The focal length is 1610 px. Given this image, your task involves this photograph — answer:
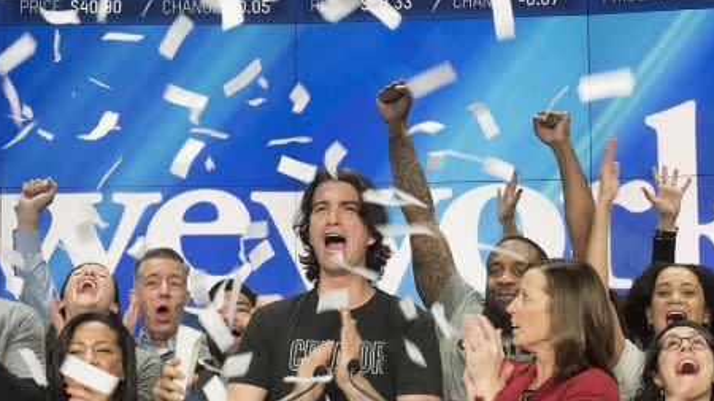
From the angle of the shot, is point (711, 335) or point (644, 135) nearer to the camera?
point (711, 335)

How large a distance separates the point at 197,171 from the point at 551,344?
2.93m

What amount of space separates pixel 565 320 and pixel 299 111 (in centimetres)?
290

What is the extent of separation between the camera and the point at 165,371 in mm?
3708

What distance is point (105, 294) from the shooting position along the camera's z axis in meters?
4.39

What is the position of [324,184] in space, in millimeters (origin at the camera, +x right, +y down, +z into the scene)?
(-74, -36, 3641)

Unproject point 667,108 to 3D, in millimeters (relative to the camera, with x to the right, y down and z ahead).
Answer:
(1123, -333, 5862)

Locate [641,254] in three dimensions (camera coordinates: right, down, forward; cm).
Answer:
(103, 20, 583)

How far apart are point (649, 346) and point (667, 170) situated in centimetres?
217

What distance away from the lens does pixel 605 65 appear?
5.91 m

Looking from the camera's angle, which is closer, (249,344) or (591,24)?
(249,344)

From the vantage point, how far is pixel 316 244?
3.56 m

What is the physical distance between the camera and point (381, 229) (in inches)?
143

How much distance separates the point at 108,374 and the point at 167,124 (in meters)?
2.56

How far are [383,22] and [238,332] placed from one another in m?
1.83

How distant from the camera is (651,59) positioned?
5909 millimetres

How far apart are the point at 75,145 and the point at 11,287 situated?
0.80m

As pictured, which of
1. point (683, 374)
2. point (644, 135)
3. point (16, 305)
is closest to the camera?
point (683, 374)

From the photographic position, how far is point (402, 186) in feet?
13.1

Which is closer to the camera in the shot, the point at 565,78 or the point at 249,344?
the point at 249,344

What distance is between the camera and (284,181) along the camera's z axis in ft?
19.5

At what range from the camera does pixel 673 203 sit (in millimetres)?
4320

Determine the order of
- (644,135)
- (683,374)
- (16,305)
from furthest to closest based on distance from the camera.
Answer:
1. (644,135)
2. (16,305)
3. (683,374)
